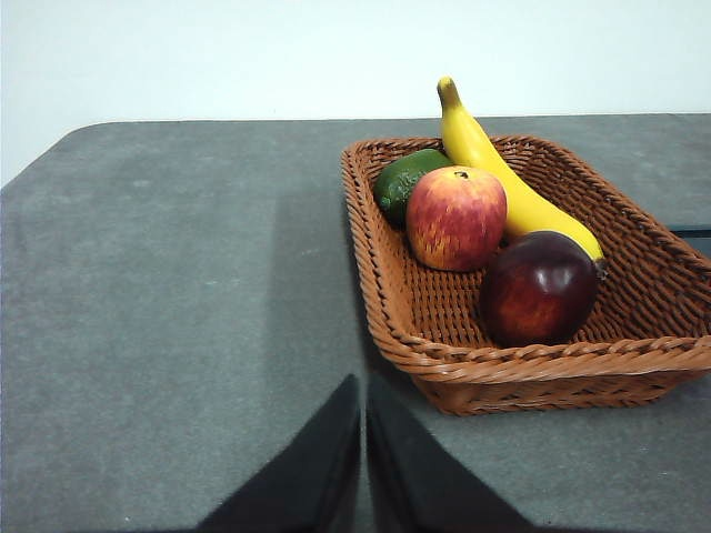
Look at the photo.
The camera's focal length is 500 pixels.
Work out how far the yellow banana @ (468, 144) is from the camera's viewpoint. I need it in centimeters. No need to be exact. 41cm
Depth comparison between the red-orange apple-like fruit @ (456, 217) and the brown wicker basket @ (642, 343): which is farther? The red-orange apple-like fruit
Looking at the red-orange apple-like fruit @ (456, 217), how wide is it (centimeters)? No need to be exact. 7cm
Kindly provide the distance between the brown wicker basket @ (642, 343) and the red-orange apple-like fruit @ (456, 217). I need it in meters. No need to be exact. 0.14m
